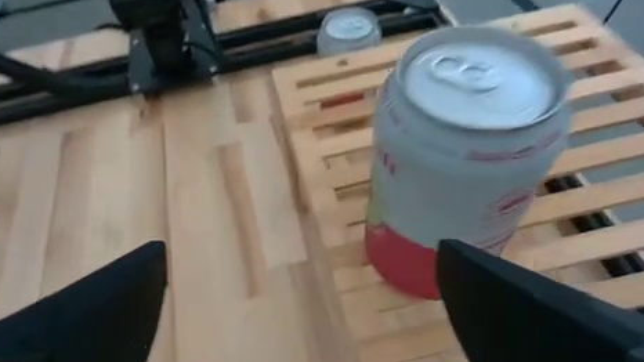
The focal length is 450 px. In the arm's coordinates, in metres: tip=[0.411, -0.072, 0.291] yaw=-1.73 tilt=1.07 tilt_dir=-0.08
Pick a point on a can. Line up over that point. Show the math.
Can: at (455, 155)
Where the gripper would land: below the picture
Error right in the picture ≈ 0.052 m
Error up in the picture ≈ 0.048 m
Picture right, in the arm's axes = (cos(yaw), sin(yaw)) = (cos(-1.73), sin(-1.73)) = (-0.159, -0.987)
Picture up, in the arm's axes = (-sin(yaw), cos(yaw)) = (0.987, -0.159)
Move = error right × picture right + error up × picture up = 0.052 × (-0.159, -0.987) + 0.048 × (0.987, -0.159) = (0.039, -0.059) m
Goal = tip + move = (0.411, -0.072) + (0.039, -0.059) = (0.450, -0.131) m
Distance to move = √(0.039² + (-0.059)²) = 0.071 m
Lined up before the move (within 0.02 m)? 0.071 ≥ 0.02, so no
